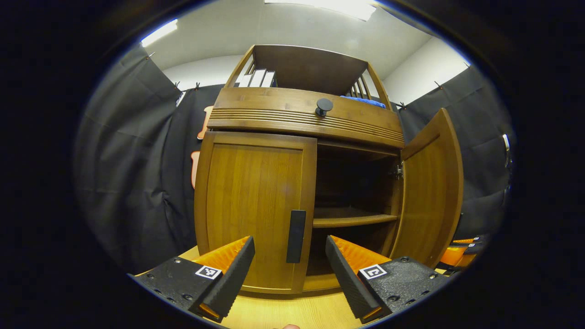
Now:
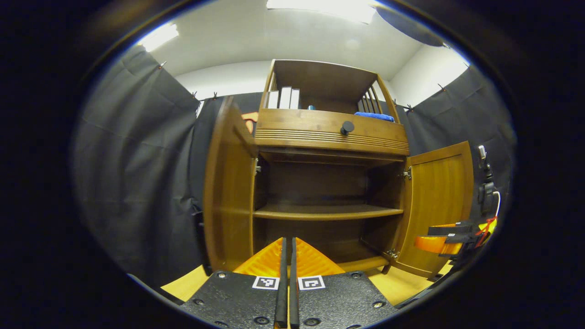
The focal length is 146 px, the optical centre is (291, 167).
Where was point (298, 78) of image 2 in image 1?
[279, 63]
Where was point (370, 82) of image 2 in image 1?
[360, 70]
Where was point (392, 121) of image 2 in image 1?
[384, 108]
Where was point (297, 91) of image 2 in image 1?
[271, 73]
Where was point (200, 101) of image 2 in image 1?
[182, 92]
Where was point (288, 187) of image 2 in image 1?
hidden
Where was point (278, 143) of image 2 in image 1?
[235, 124]
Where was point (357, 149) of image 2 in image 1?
[336, 134]
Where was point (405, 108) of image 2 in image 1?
[397, 106]
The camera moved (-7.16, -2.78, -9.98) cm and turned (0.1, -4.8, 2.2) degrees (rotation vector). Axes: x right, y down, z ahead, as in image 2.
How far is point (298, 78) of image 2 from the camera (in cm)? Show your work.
Same point in image 1: (279, 63)
Lens distortion: too large to triangulate
Depth ≈ 66.7 cm
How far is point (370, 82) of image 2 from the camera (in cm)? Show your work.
Same point in image 1: (360, 70)
Lens distortion: too large to triangulate
Depth ≈ 59.5 cm
